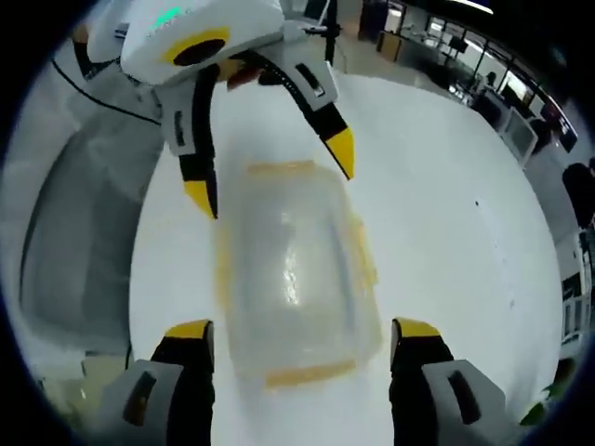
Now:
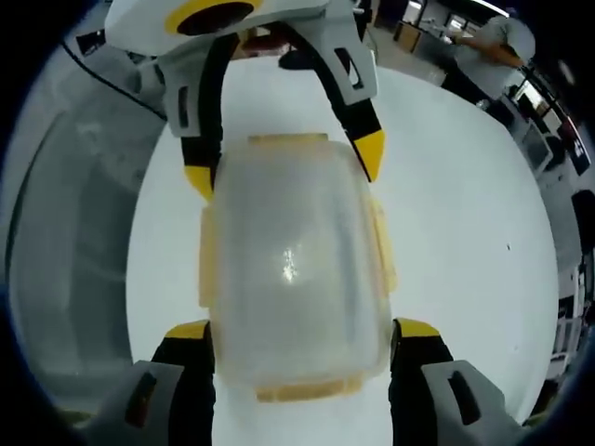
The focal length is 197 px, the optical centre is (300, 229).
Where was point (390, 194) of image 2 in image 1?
hidden
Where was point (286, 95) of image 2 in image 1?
[262, 104]
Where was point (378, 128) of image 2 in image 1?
moved
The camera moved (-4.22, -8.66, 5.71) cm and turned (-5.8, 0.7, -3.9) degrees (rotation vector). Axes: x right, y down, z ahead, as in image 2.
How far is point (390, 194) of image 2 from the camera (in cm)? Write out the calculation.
Match in image 1: hidden, so can't triangulate
Depth by eye ~ 21.3 cm
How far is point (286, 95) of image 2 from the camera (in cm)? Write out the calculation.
Match in image 1: (262, 104)
Lens distortion: too large to triangulate
Depth by eye ~ 26.6 cm
